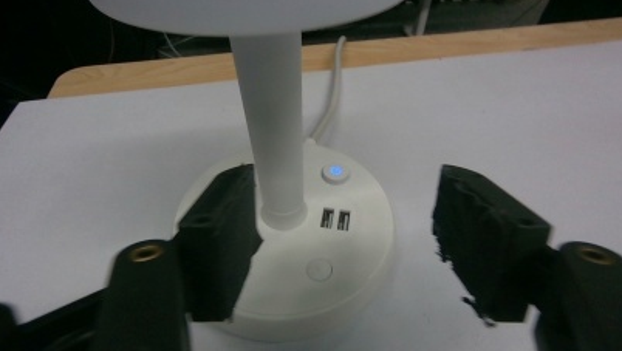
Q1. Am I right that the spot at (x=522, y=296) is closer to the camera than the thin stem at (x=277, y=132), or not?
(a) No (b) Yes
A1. b

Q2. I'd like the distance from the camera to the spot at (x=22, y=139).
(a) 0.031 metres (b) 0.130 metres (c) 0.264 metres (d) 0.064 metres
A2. c

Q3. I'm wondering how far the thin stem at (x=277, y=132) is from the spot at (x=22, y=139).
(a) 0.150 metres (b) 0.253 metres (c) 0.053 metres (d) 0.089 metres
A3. b

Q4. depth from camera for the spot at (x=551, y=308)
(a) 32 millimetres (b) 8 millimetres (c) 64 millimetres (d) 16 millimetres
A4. c

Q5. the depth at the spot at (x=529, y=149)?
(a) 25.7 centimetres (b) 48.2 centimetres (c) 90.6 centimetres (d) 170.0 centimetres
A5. a

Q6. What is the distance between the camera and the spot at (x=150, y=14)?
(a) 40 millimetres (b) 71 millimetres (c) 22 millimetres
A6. b

